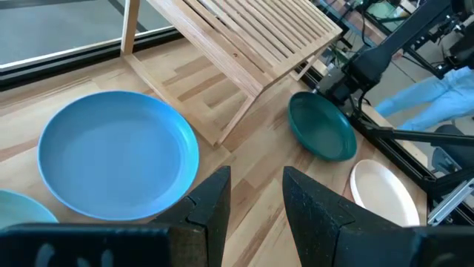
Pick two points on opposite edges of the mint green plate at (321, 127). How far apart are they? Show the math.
Actual size ≈ 19.5 cm
Edges: (291, 98), (350, 157)
Size in pixels = √((350 - 291)² + (157 - 98)²) = 83 px
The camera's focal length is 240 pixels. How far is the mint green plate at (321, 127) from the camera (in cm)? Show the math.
Depth = focal length × actual size / size in pixels = 240 × 19.5 / 83 = 56.4 cm
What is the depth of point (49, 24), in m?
1.433
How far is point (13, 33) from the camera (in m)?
1.300
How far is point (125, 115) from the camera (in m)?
0.374
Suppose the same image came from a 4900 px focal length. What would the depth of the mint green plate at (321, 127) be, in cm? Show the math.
Depth = focal length × actual size / size in pixels = 4900 × 19.5 / 83 = 1151.2 cm
